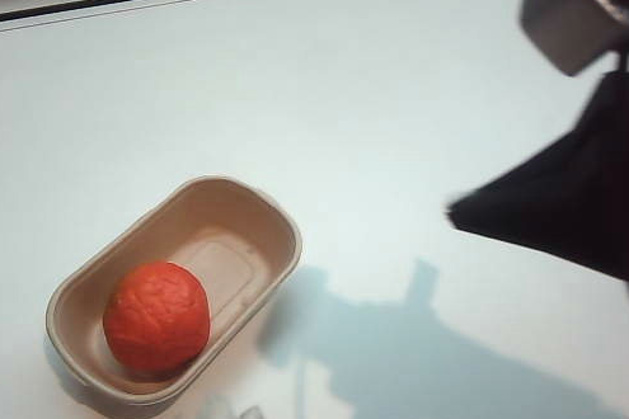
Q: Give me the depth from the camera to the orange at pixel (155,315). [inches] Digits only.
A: 14
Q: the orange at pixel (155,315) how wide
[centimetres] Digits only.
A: 7
